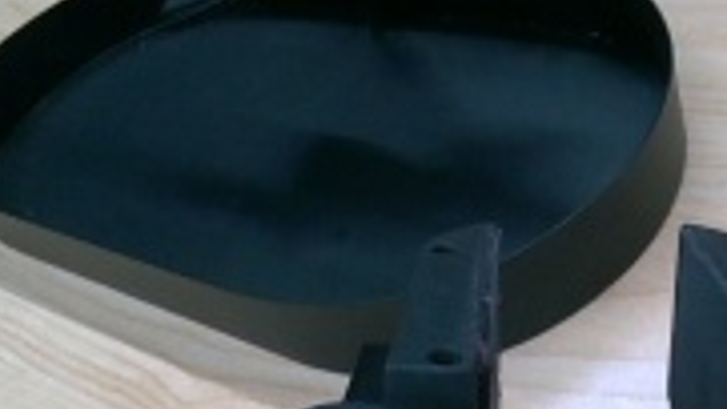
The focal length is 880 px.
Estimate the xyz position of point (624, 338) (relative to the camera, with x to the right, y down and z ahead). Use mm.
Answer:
(64, 33, 205)

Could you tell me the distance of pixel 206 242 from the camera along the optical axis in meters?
0.295

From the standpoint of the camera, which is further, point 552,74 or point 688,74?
point 552,74

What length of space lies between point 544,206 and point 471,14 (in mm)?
106

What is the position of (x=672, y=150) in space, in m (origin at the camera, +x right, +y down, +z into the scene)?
(0.082, -0.015, 0.223)

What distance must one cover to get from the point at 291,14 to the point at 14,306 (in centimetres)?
16.1

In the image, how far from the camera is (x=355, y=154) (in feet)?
0.984

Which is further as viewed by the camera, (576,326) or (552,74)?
(552,74)

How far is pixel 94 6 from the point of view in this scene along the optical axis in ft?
1.362

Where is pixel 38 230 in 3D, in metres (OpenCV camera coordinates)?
(-0.098, 0.009, 0.290)

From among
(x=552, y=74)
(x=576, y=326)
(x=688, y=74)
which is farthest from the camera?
(x=552, y=74)

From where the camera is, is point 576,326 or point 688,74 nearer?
point 576,326

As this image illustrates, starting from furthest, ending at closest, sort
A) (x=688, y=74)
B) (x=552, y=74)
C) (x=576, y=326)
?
(x=552, y=74) → (x=688, y=74) → (x=576, y=326)

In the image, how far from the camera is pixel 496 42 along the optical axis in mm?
317

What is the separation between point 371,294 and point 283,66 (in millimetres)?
141

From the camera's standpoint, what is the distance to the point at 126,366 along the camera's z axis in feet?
0.880

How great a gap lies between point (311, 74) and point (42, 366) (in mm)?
142

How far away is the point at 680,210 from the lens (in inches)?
8.95

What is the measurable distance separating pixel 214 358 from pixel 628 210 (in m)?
0.124

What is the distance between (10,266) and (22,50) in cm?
11.6

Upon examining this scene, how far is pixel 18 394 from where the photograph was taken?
27.8 cm

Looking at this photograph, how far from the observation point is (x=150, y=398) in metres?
0.254

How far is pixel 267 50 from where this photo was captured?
1.228 ft
